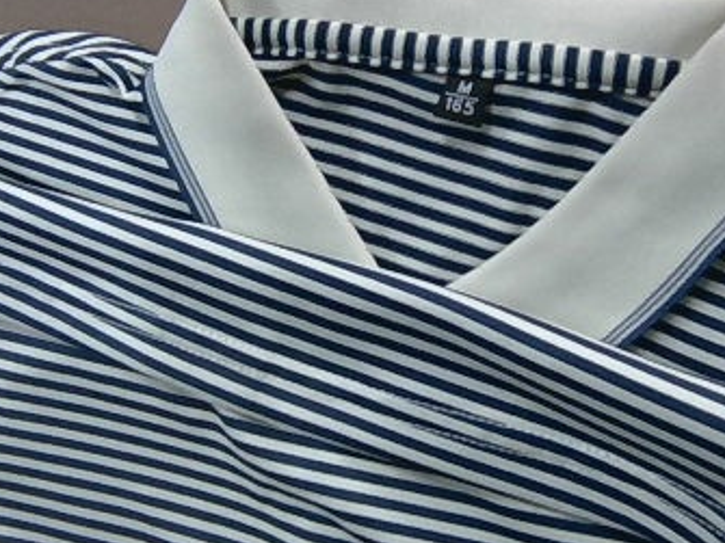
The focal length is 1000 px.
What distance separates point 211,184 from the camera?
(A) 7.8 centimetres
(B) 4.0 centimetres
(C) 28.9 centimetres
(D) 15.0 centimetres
C
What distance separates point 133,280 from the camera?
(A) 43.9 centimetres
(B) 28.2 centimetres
B
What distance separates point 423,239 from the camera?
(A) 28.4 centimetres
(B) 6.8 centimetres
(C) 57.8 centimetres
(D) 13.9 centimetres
A
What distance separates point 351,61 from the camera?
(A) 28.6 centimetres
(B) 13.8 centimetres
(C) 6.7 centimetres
A
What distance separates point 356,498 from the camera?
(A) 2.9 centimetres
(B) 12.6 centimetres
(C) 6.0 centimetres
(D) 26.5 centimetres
D
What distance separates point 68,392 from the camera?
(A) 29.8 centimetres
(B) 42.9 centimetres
A
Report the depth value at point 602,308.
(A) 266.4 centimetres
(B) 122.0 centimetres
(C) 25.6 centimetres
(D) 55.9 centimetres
C
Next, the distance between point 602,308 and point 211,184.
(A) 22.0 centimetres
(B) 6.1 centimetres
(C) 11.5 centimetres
C
